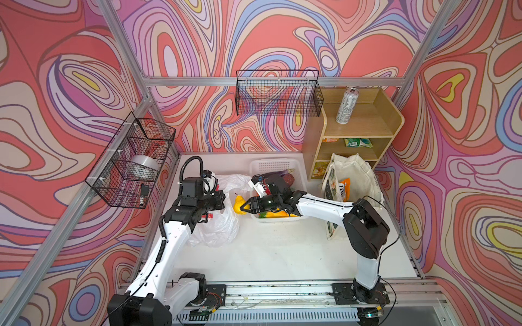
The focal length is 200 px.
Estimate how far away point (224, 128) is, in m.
1.155
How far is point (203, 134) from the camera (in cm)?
117.3
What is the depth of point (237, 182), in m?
0.845
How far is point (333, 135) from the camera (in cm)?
87.1
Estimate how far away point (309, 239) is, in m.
0.893
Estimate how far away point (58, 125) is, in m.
0.546
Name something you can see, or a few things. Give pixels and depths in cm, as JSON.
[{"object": "silver tape roll", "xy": [147, 160], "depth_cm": 74.9}, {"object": "wooden shelf unit", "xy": [322, 137], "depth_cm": 86.4}]
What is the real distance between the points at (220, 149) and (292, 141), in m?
0.455
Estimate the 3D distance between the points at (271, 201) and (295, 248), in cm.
26.9
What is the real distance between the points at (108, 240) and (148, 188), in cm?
22.7
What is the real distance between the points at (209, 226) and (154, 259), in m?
0.293
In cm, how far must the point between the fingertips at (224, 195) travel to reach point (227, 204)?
4.2
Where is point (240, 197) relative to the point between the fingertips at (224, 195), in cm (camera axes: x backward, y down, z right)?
-6.0, 1.3, 5.6
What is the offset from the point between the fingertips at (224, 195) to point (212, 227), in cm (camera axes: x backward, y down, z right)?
7.7, 10.7, -2.9
